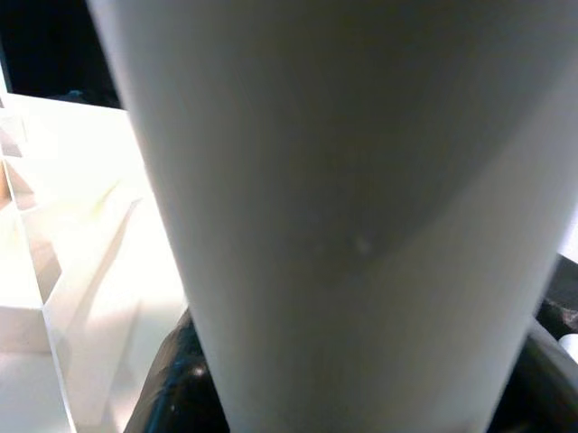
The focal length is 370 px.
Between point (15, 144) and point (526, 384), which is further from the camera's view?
point (15, 144)

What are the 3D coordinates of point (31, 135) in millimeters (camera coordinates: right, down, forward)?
(-217, -65, 298)

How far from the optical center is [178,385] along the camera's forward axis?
0.188 feet

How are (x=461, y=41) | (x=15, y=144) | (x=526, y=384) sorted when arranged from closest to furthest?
1. (x=461, y=41)
2. (x=526, y=384)
3. (x=15, y=144)

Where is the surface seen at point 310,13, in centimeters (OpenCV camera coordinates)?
(0.2, -2.0, 3.6)

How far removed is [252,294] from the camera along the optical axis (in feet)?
0.17

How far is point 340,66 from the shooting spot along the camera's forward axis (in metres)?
0.04

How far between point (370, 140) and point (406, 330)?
29 mm

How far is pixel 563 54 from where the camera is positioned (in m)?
0.04

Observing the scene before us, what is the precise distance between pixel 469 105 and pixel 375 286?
2.5 cm

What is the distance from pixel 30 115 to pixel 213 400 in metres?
0.35

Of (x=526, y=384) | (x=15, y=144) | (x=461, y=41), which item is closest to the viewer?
(x=461, y=41)

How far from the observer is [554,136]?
0.04 m

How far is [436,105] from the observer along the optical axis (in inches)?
1.58

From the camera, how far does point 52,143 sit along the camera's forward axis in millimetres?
299

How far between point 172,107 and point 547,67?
0.04 meters

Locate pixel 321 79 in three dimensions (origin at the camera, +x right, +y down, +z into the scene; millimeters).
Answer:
(3, -14, 39)

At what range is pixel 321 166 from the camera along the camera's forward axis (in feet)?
0.14

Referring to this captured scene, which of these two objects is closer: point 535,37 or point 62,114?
point 535,37

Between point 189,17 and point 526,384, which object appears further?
point 526,384

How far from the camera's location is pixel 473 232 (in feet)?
0.16

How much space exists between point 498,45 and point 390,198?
2.0cm
